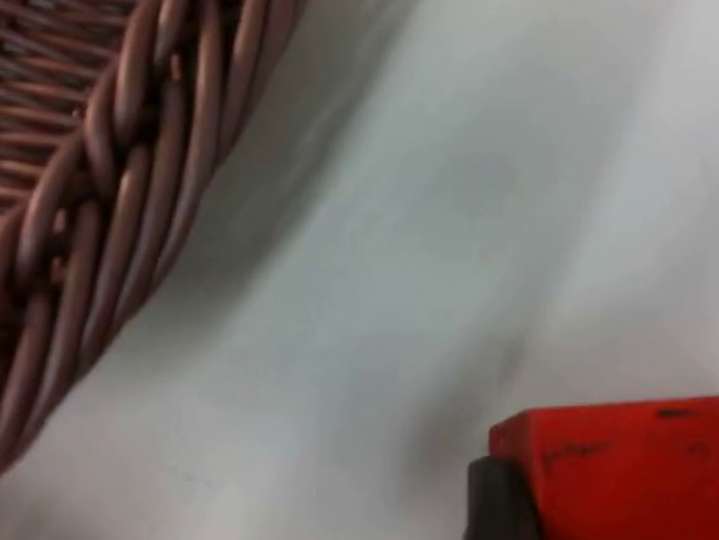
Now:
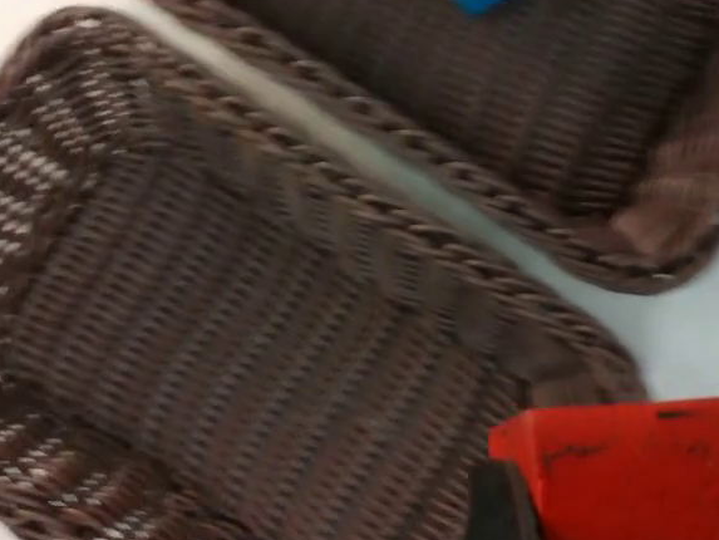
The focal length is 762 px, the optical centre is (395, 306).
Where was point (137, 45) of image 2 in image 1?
out of view
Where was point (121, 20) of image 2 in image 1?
out of view
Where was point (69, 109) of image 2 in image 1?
out of view
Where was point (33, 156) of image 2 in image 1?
out of view
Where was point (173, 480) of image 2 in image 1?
out of view
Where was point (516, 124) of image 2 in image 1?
out of view
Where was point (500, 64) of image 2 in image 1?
out of view
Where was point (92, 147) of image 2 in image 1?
out of view
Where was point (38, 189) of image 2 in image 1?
out of view
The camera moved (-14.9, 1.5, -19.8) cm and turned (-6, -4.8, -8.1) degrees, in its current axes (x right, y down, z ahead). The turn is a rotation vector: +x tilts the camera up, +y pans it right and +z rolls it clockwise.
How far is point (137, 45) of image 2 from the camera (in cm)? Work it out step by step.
Same point in image 1: out of view, so can't triangulate
Depth ≈ 31.2 cm
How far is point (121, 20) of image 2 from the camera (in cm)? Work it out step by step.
Same point in image 1: out of view, so can't triangulate
Depth ≈ 31.4 cm
